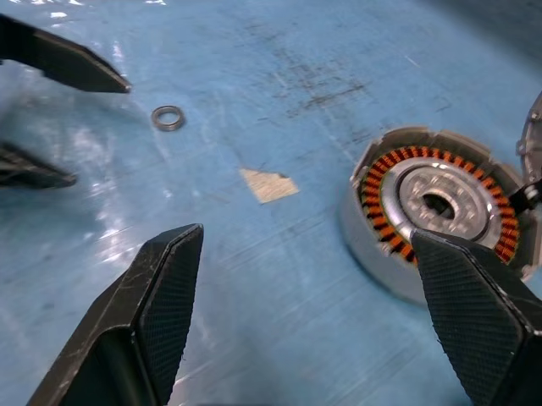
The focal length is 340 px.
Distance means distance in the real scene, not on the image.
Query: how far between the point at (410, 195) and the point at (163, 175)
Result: I'd say 13.5 centimetres.
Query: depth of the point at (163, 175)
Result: About 19.4 centimetres.
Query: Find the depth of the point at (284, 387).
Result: About 13.9 centimetres.
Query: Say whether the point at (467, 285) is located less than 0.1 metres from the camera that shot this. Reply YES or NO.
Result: YES
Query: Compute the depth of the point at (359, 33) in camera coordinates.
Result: Close to 30.7 centimetres.
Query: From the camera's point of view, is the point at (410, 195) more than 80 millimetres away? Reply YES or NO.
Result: YES
